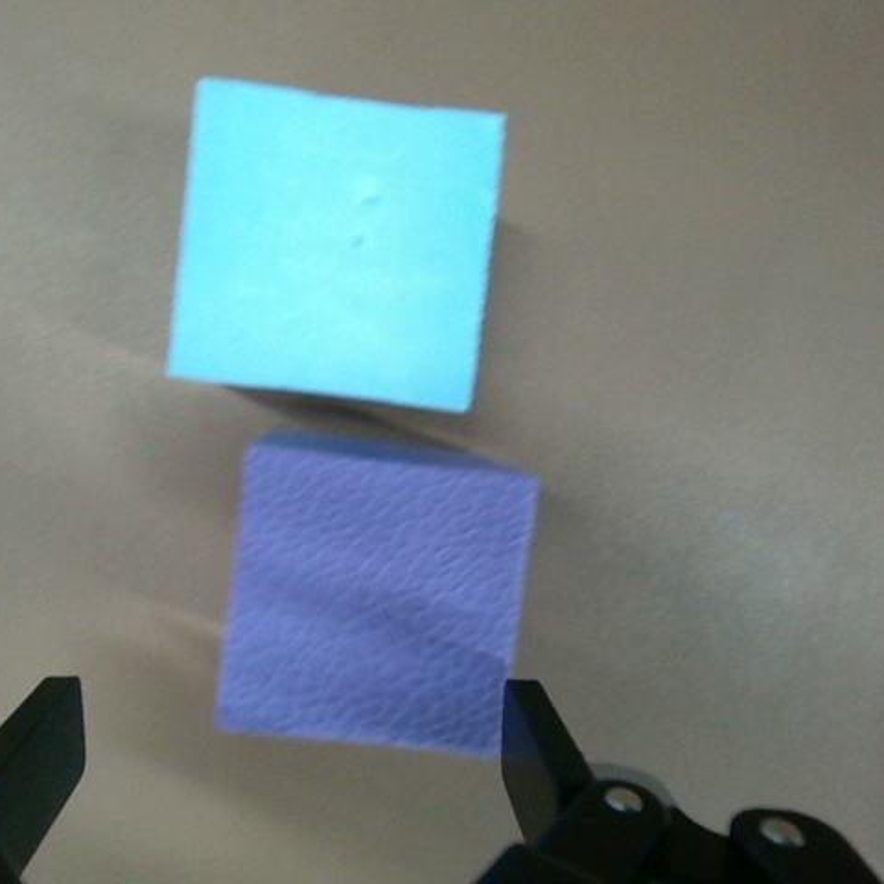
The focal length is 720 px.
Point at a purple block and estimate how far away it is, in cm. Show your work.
Location: (382, 553)
Opposite edges: (235, 577), (519, 611)
Span in the image = sqrt((519 - 235)^2 + (611 - 577)^2) = 286 px
Actual span ≈ 6.0 cm
Depth = focal length * actual span / span in the image = 720 * 6.0 / 286 = 15.1 cm
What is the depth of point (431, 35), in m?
0.192
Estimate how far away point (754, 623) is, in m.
0.209
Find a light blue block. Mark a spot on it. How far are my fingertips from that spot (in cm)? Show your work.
Where the fingertips would meet: pixel (292, 719), depth ≈ 16.4 cm
Light blue block: pixel (337, 234), depth ≈ 14.0 cm
Forward = object depth - fingertip depth = 14.0 - 16.4 = -2.4 cm
Right of the fingertips ≈ 1.0 cm
Down from the fingertips ≈ -10.4 cm
Distance = sqrt(forward^2 + right^2 + down^2) = sqrt((-2.4)^2 + 1.0^2 + (-10.4)^2) = 10.7 cm
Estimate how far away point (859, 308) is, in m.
0.202
